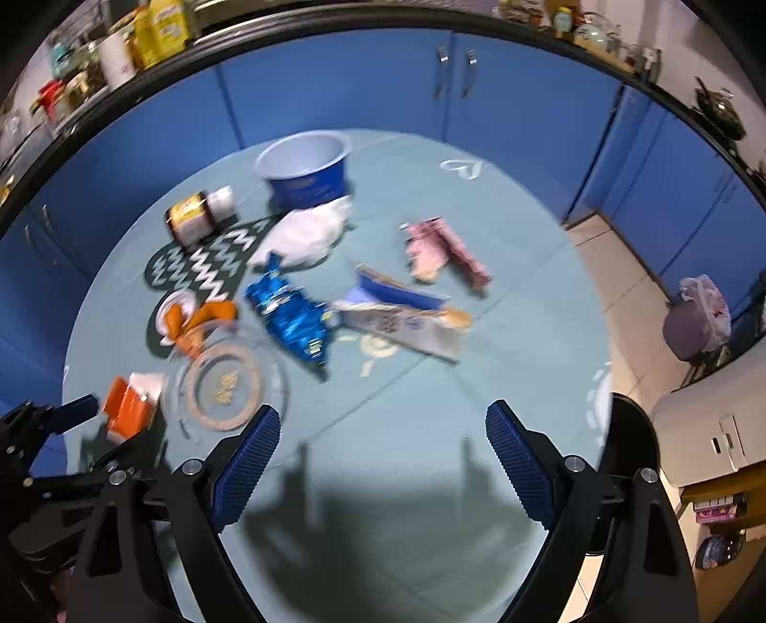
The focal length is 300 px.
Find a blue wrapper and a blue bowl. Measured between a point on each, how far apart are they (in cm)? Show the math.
Blue wrapper: at (296, 321), depth ≈ 16.9 cm
Blue bowl: at (288, 165), depth ≈ 25.4 cm
Gap in the image plane ≈ 16.4 cm
Depth gap = 25.4 - 16.9 = 8.5 cm
Straight-line distance = √(gap in the image plane² + depth gap²) = √(16.4² + 8.5²) = 18.5 cm
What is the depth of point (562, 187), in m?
0.819
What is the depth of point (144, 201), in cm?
31.3
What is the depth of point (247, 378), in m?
0.178
